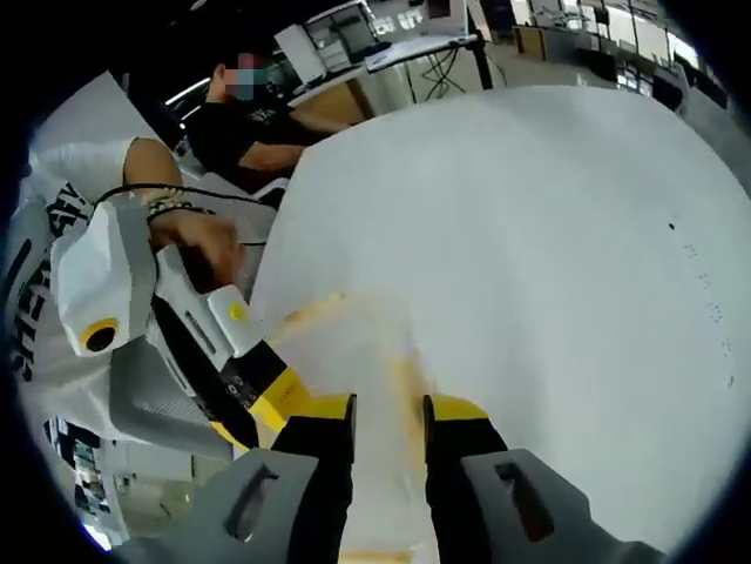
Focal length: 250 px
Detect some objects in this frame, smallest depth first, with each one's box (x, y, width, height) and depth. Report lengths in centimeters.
- clear plastic bag: [269, 295, 165, 267]; 22.5 cm
- white desk: [289, 66, 77, 42]; 138.3 cm

